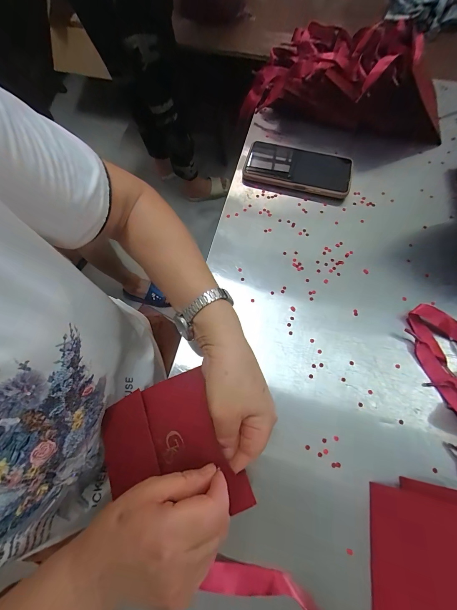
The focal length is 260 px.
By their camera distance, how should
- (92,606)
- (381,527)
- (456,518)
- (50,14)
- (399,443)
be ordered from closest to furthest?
(92,606) → (456,518) → (381,527) → (399,443) → (50,14)

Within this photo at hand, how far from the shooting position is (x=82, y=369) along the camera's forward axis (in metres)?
0.24

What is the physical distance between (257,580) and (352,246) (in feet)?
1.27

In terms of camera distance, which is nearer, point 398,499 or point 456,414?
point 398,499

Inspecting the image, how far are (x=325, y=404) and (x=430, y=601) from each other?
0.17 m

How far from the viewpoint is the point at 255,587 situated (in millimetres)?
230

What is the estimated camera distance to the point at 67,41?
1.23 metres

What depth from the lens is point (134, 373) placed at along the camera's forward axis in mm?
352

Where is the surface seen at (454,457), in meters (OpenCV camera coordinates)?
(0.243, 0.164, 0.279)

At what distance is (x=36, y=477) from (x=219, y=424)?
0.16m

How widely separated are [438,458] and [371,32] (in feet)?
1.95

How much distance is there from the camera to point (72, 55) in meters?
1.26

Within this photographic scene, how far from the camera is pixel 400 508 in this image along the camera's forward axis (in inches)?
9.76

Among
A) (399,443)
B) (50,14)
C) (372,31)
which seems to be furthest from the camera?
(50,14)

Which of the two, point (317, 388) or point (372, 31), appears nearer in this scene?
point (317, 388)

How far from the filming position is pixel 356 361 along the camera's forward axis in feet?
1.03

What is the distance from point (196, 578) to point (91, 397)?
171 mm

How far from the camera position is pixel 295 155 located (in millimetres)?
454

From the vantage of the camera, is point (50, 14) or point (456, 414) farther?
point (50, 14)

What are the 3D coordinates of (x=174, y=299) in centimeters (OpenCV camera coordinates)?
(-5.7, -0.6, 27.5)

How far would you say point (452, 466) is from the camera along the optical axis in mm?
275

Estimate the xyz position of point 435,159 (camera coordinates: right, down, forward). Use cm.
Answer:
(33.9, -23.9, 42.6)

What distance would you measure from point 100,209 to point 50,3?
66.68 inches
